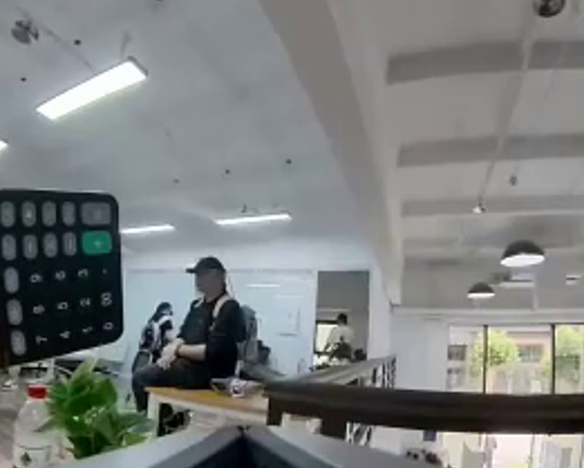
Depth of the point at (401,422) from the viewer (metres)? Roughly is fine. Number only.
0.66
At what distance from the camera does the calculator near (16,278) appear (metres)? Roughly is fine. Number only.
0.17
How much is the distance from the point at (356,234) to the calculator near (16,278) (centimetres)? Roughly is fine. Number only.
602
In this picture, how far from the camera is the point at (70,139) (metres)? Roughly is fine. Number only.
4.45
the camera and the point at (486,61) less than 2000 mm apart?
No.
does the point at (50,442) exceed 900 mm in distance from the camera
No.
